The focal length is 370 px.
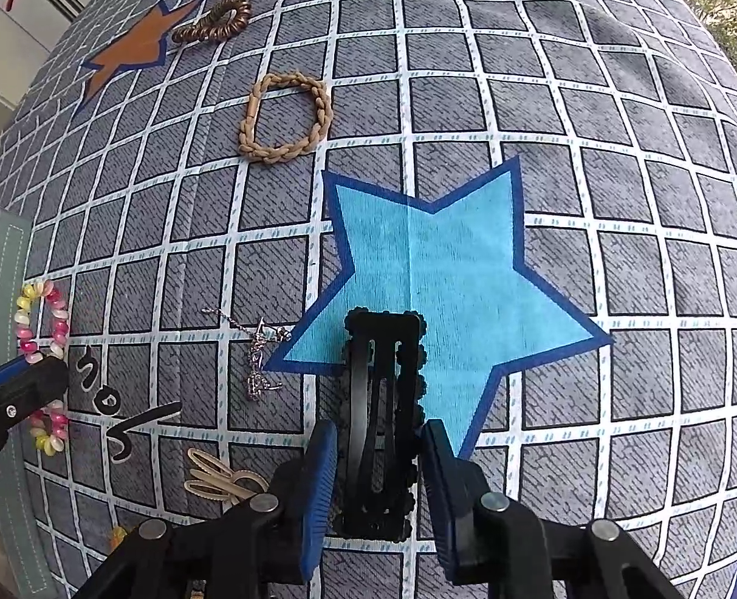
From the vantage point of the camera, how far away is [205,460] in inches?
5.53

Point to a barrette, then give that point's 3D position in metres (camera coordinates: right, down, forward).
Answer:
(381,410), at (0.004, 0.037, 0.121)

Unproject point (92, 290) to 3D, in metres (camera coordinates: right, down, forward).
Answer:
(-0.158, -0.010, 0.172)

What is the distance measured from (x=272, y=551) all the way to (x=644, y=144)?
22.9cm

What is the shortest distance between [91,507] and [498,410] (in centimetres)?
22.4

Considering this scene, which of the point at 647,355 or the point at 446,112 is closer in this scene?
the point at 647,355

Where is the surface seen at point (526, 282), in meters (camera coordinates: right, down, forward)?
(0.063, -0.008, 0.140)

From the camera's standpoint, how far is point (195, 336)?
0.155 metres

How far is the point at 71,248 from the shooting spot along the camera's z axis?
0.600 ft

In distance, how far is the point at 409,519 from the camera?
0.125 metres

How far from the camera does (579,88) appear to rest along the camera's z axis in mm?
156

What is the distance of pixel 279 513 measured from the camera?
70 millimetres

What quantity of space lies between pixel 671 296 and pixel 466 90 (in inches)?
5.47

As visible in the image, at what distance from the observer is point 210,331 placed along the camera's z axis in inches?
6.06

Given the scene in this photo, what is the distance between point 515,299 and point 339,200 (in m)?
0.084

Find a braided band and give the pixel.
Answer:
(286,115)

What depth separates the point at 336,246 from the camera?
0.505ft

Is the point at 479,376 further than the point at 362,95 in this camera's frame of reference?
No
